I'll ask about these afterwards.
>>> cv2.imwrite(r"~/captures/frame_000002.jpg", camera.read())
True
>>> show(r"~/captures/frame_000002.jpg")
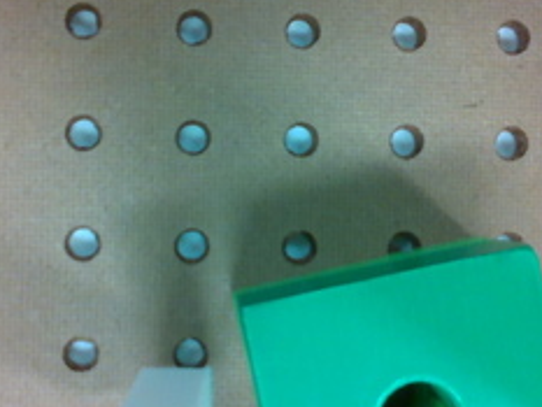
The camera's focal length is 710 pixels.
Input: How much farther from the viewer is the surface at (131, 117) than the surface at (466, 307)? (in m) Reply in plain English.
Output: About 0.02 m further away.
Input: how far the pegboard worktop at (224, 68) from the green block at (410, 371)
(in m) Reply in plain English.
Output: Looks like 0.08 m.
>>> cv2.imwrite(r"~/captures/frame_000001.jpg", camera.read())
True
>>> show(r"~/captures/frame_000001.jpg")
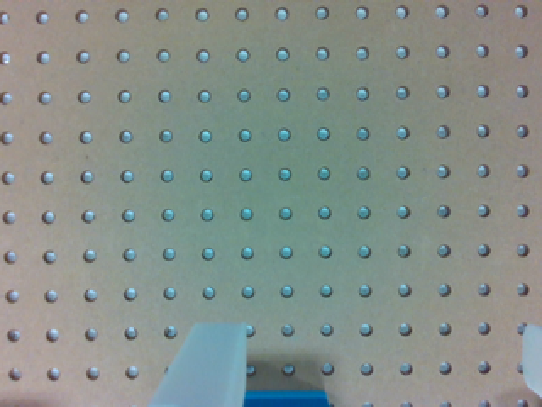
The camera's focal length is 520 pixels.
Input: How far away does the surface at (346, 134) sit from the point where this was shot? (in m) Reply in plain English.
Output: Approximately 0.33 m.
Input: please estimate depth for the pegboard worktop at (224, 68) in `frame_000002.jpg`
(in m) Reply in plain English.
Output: Estimated at 0.17 m.
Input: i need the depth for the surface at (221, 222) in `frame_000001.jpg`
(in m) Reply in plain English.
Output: Approximately 0.34 m.
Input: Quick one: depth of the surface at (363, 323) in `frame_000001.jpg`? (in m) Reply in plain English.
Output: About 0.34 m from the camera.
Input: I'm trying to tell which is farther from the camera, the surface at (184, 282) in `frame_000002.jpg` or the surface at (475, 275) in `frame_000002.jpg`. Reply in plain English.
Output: The more distant is the surface at (184, 282) in `frame_000002.jpg`.
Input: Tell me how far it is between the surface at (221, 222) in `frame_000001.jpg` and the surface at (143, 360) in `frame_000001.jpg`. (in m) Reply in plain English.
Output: Roughly 0.10 m.
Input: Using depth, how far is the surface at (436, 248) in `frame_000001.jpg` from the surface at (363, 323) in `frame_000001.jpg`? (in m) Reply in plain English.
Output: About 0.07 m.
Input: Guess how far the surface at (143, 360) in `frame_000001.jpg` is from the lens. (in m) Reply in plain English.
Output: Around 0.34 m.
